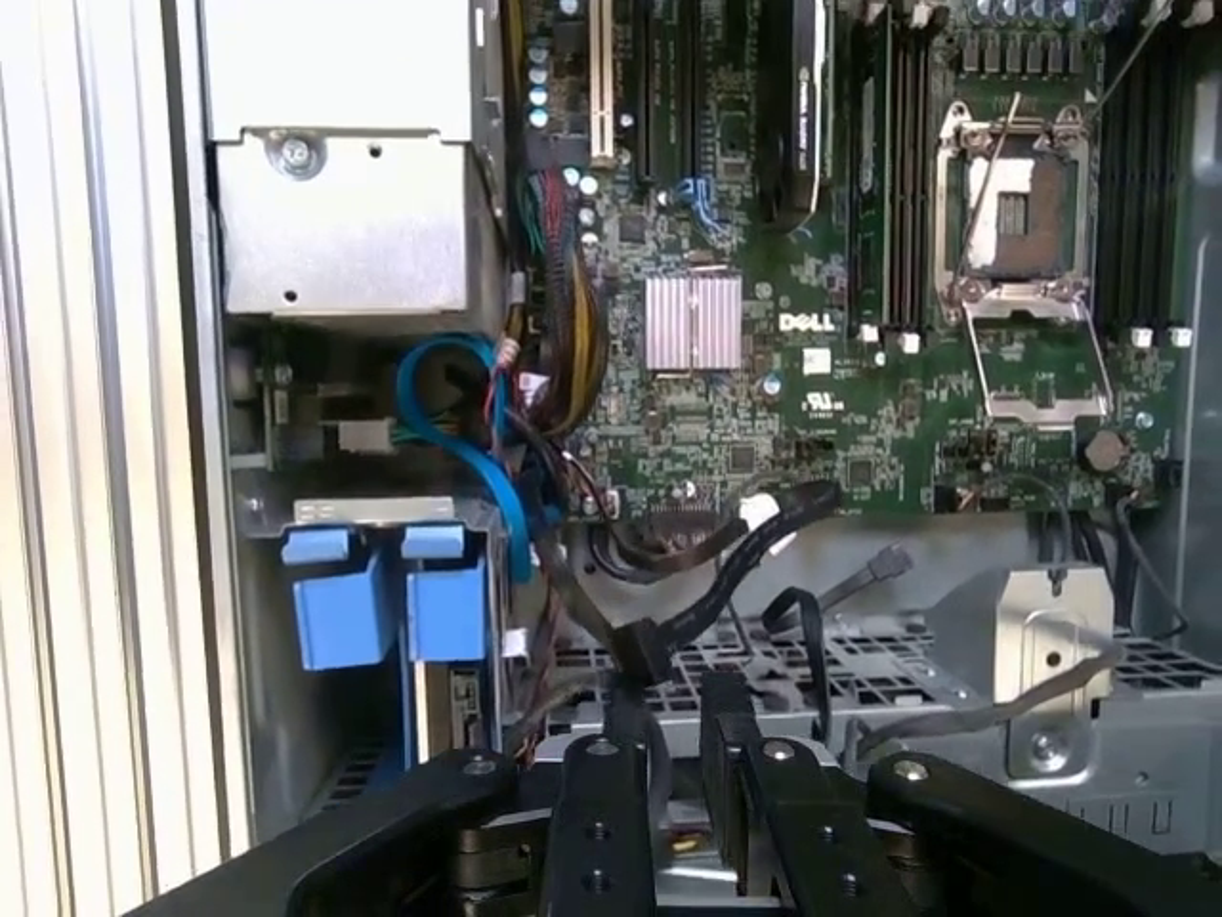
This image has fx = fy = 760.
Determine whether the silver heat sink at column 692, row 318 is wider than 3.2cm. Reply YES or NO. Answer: YES
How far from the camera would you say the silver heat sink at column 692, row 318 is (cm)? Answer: 33.7cm
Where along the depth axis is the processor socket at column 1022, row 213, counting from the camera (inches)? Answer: 13.9in
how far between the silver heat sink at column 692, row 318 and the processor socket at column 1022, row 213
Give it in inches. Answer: 6.6in
